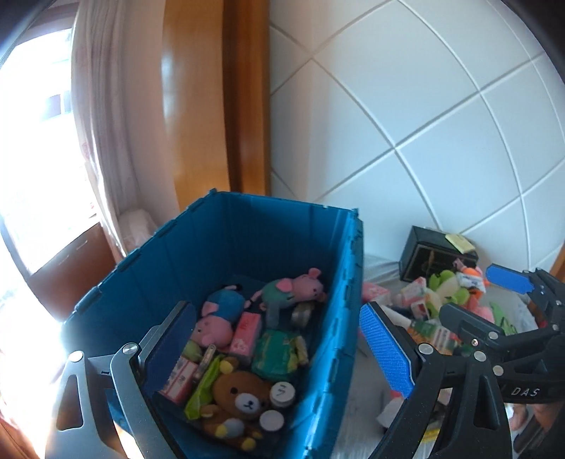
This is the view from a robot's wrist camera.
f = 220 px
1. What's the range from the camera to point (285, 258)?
I'd estimate 0.638m.
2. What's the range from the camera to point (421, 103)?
I'd estimate 0.479m.
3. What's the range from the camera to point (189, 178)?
I'd estimate 0.804m.
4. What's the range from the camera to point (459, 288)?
I'd estimate 0.481m.
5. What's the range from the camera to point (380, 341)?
I'd estimate 0.089m.
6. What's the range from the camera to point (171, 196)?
I'd estimate 1.155m.
